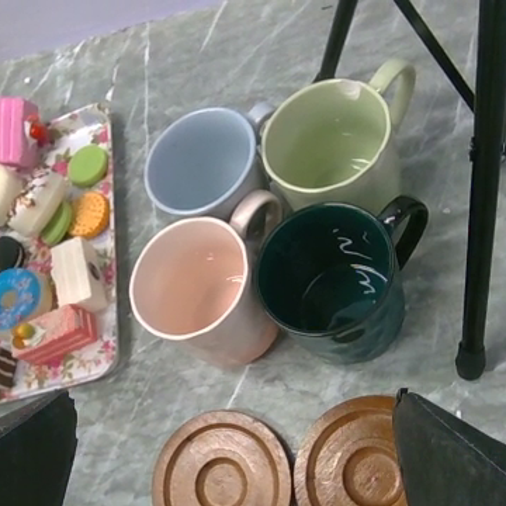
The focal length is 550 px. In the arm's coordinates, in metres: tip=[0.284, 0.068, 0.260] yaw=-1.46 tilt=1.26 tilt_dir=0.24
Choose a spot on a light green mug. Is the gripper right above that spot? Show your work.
Light green mug: pixel (329, 139)
Spot straight below the gripper: (388, 484)
Gap right in the image ≈ -0.015 m
Gap up in the image ≈ 0.240 m
Image right, in the arm's axes = (cos(yaw), sin(yaw)) = (cos(-1.46), sin(-1.46)) = (0.111, -0.994)
Image up, in the arm's axes = (-sin(yaw), cos(yaw)) = (0.994, 0.111)
Move = gap right × image right + gap up × image up = -0.015 × (0.111, -0.994) + 0.240 × (0.994, 0.111) = (0.237, 0.042) m
Target = tip + move = (0.284, 0.068) + (0.237, 0.042) = (0.521, 0.110) m
Length of the move = √(0.237² + 0.042²) = 0.241 m
Lined up (within 0.02 m)? 0.241 ≥ 0.02, so no
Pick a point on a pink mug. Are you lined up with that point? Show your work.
Pink mug: pixel (194, 298)
Spot straight below the gripper: (388, 484)
Gap right in the image ≈ -0.130 m
Gap up in the image ≈ 0.138 m
Image right, in the arm's axes = (cos(yaw), sin(yaw)) = (cos(-1.46), sin(-1.46)) = (0.111, -0.994)
Image up, in the arm's axes = (-sin(yaw), cos(yaw)) = (0.994, 0.111)
Move = gap right × image right + gap up × image up = -0.130 × (0.111, -0.994) + 0.138 × (0.994, 0.111) = (0.123, 0.145) m
Target = tip + move = (0.284, 0.068) + (0.123, 0.145) = (0.407, 0.213) m
Length of the move = √(0.123² + 0.145²) = 0.190 m
Lined up (within 0.02 m)? 0.190 ≥ 0.02, so no
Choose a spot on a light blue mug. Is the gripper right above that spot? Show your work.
Light blue mug: pixel (204, 165)
Spot straight below the gripper: (388, 484)
Gap right in the image ≈ -0.104 m
Gap up in the image ≈ 0.228 m
Image right, in the arm's axes = (cos(yaw), sin(yaw)) = (cos(-1.46), sin(-1.46)) = (0.111, -0.994)
Image up, in the arm's axes = (-sin(yaw), cos(yaw)) = (0.994, 0.111)
Move = gap right × image right + gap up × image up = -0.104 × (0.111, -0.994) + 0.228 × (0.994, 0.111) = (0.215, 0.129) m
Target = tip + move = (0.284, 0.068) + (0.215, 0.129) = (0.499, 0.197) m
Length of the move = √(0.215² + 0.129²) = 0.251 m
Lined up (within 0.02 m)? 0.251 ≥ 0.02, so no
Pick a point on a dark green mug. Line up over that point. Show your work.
Dark green mug: pixel (329, 267)
Spot straight below the gripper: (388, 484)
Gap right in the image ≈ -0.026 m
Gap up in the image ≈ 0.149 m
Image right, in the arm's axes = (cos(yaw), sin(yaw)) = (cos(-1.46), sin(-1.46)) = (0.111, -0.994)
Image up, in the arm's axes = (-sin(yaw), cos(yaw)) = (0.994, 0.111)
Move = gap right × image right + gap up × image up = -0.026 × (0.111, -0.994) + 0.149 × (0.994, 0.111) = (0.145, 0.042) m
Target = tip + move = (0.284, 0.068) + (0.145, 0.042) = (0.429, 0.110) m
Length of the move = √(0.145² + 0.042²) = 0.151 m
Already lined up (within 0.02 m)? 0.151 ≥ 0.02, so no
